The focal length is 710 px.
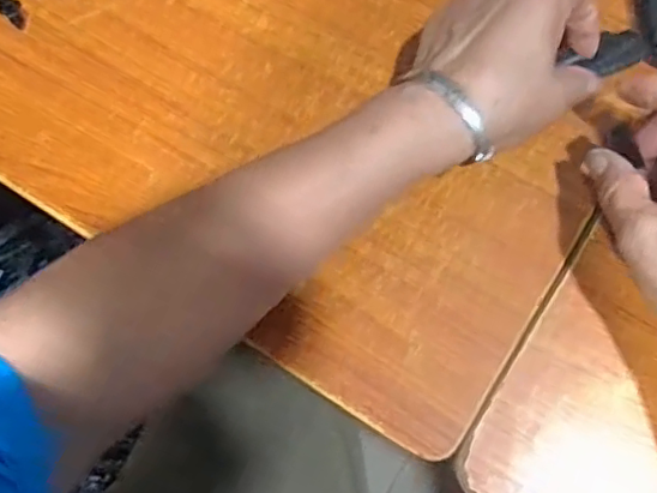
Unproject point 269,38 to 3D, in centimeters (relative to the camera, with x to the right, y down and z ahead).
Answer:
(-3.6, -12.9, 44.3)

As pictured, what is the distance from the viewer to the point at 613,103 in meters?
0.391

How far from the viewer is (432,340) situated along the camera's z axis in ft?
1.247

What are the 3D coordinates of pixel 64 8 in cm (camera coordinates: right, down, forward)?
(-16.8, -15.3, 47.2)

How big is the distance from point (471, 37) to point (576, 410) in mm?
195

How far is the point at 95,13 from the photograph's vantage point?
1.531 feet

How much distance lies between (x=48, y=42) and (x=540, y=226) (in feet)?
1.069

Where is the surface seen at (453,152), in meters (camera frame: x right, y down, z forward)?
(0.059, -0.044, 0.325)

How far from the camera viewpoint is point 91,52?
0.457m

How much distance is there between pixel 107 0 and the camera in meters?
0.469

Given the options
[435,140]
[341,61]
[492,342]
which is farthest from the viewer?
[341,61]

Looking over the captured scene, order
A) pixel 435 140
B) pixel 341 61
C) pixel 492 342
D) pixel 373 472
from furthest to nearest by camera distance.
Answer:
pixel 373 472, pixel 341 61, pixel 492 342, pixel 435 140

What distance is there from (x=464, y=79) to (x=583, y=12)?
0.335ft

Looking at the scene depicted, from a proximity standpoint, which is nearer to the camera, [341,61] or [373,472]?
[341,61]

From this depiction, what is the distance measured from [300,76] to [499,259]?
163mm

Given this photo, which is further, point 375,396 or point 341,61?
point 341,61

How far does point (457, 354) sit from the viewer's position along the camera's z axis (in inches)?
14.76

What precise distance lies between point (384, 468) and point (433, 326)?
62.7 centimetres

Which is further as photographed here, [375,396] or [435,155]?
[375,396]

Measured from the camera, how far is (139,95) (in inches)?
17.61

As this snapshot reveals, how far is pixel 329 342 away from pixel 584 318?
0.137 meters

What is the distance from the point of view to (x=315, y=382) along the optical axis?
1.255ft

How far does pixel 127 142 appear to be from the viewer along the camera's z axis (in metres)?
0.438
